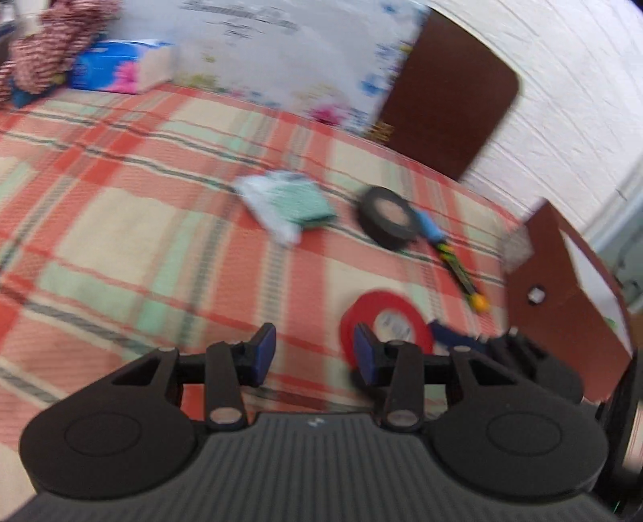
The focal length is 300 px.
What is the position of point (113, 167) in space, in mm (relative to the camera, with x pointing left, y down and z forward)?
(177, -81, 214)

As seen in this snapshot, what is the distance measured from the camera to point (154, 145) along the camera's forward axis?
249mm

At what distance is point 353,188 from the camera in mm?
323

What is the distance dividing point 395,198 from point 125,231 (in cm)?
26.5

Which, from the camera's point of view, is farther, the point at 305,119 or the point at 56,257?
the point at 305,119

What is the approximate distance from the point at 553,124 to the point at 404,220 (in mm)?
441

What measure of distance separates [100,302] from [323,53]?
39.9 centimetres

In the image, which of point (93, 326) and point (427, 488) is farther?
point (93, 326)

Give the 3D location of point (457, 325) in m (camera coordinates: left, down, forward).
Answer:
(-0.135, 0.063, 0.253)

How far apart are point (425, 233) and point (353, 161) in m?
0.129

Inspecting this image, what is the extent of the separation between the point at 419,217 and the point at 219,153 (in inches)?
8.76

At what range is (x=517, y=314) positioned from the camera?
27.1 centimetres

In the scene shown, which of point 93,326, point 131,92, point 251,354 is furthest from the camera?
point 131,92

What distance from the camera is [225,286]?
191 mm

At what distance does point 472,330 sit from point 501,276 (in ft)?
0.427

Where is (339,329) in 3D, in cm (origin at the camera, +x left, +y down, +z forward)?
(-1.8, 4.9, 20.4)

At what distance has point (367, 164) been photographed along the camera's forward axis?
37.0cm

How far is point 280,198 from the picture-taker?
22.5 centimetres

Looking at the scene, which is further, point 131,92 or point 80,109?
point 131,92

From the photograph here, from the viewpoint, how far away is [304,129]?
0.369 meters

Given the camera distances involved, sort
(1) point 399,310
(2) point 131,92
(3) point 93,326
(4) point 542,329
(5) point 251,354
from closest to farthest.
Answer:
(5) point 251,354, (3) point 93,326, (1) point 399,310, (4) point 542,329, (2) point 131,92

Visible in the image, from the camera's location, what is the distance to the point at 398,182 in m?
0.373

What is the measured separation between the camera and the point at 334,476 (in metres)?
0.044
